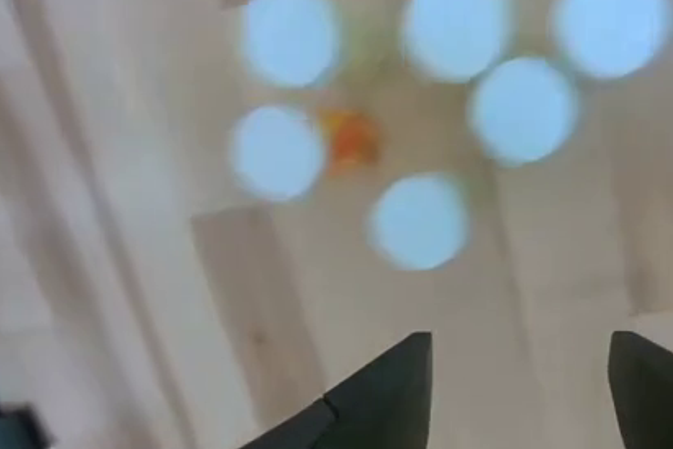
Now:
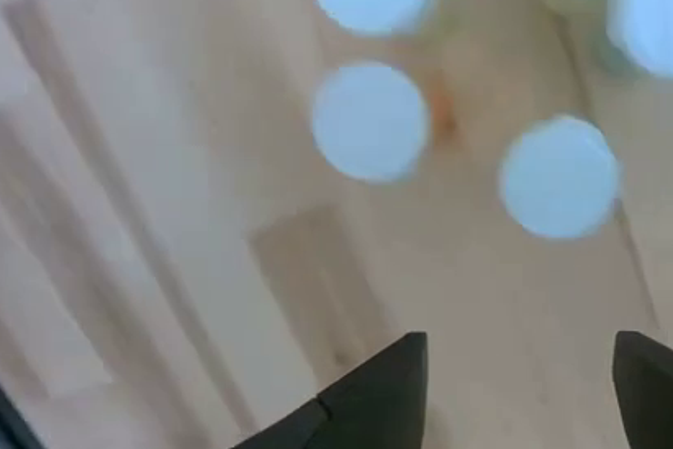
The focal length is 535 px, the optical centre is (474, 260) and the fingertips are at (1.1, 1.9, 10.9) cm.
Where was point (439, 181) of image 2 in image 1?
[345, 202]
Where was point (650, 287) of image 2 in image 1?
[527, 321]
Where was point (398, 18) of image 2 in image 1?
[311, 77]
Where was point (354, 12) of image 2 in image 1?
[280, 68]
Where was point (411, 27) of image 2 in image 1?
[319, 84]
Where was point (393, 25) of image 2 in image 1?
[306, 81]
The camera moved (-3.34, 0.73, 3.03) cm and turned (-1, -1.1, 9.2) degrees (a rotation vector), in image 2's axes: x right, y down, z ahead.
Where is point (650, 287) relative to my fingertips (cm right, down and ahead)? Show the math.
Same point in image 1: (527, 321)
Lens distortion: small
Without the rotation = (527, 321) rotated by (1, 1.1, -9.2) degrees = (546, 302)
Shift in x = 546 - 650 = -104 px
Pixels from centre = 546 - 474 = 72 px
Depth = (focal length * move right - pixels from centre * move ahead) / shift = (535 * (-3.34) - 72 * 3.03) / (-104) = (-1786.9 - 218.16) / (-104) = -2005.06 / (-104) = 19.3 cm
Right of the camera = (x - centre x) * depth / focal length = (650 - 474) * 19.3 / 535 = 6.3 cm
Down from the camera = (y - centre y) * depth / focal length = (287 - 260) * 19.3 / 535 = 1.0 cm
From the fingertips = (right, down, depth) - fingertips = (6.3, 1.0, 19.3) - (1.1, 1.9, 10.9) = (5.2, -0.9, 8.4) cm
Between the fingers? no
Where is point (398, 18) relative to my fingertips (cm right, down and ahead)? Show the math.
Same point in image 1: (311, 77)
Lens distortion: small
Without the rotation = (311, 77) rotated by (1, 1.1, -9.2) degrees = (293, 95)
Shift in x = 293 - 398 = -105 px
Pixels from centre = 293 - 474 = -181 px
Depth = (focal length * move right - pixels from centre * move ahead) / shift = (535 * (-3.34) - (-181) * 3.03) / (-105) = (-1786.9 - (-548.43)) / (-105) = -1238.47 / (-105) = 11.8 cm
Right of the camera = (x - centre x) * depth / focal length = (398 - 474) * 11.8 / 535 = -1.7 cm
Down from the camera = (y - centre y) * depth / focal length = (18 - 260) * 11.8 / 535 = -5.3 cm
From the fingertips = (right, down, depth) - fingertips = (-1.7, -5.3, 11.8) - (1.1, 1.9, 10.9) = (-2.8, -7.2, 0.9) cm
Between the fingers? no
